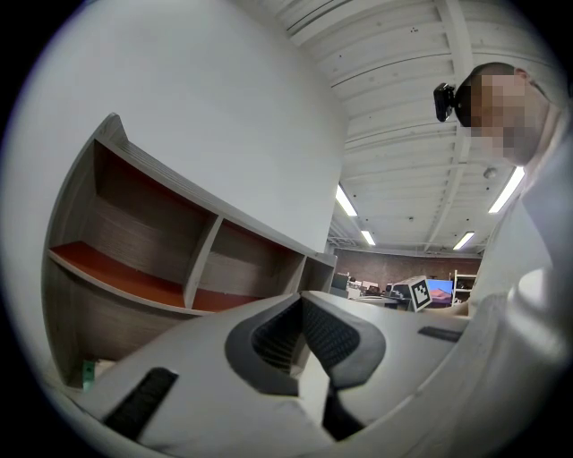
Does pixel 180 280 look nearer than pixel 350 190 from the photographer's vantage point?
Yes

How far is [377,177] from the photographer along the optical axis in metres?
1.943

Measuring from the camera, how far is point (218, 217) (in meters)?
0.256

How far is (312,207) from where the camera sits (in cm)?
66.5

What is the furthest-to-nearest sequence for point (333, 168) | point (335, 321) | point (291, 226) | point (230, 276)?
point (333, 168) > point (291, 226) > point (230, 276) > point (335, 321)

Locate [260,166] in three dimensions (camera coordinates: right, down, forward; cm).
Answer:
(-10.8, -21.5, 45.0)

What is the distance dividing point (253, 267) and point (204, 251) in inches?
9.03

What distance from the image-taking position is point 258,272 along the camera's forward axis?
0.466m

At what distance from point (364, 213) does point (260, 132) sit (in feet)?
10.954

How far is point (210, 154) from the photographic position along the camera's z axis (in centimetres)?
32.8

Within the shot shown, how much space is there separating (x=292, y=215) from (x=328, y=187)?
0.345 meters

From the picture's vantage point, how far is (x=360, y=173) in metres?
2.016

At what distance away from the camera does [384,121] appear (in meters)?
1.093

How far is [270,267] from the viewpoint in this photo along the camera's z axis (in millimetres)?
506

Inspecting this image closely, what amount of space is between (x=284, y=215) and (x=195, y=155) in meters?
0.364

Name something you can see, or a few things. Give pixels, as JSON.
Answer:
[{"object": "shelf", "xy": [134, 259]}]

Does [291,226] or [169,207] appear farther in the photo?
[291,226]

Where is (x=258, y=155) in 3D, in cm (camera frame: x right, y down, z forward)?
(-11.7, -25.7, 44.0)
